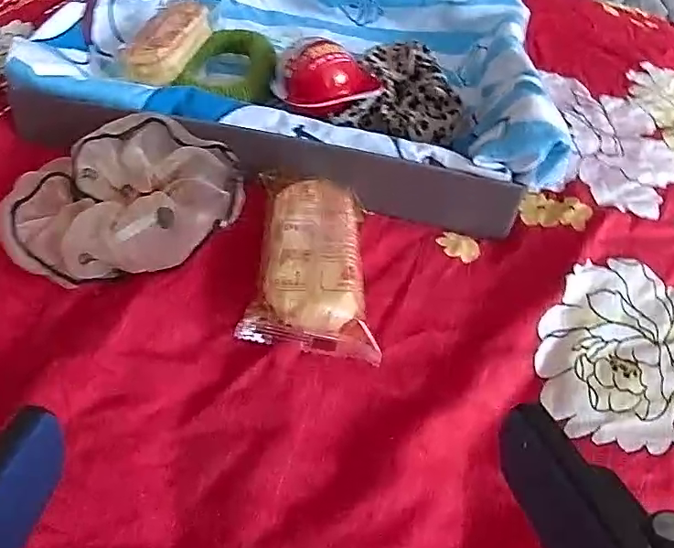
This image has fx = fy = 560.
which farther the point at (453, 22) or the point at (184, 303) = the point at (453, 22)
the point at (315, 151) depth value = 268 mm
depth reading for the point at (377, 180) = 274 mm
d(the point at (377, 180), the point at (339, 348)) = 95 mm
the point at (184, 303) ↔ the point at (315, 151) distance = 97 mm
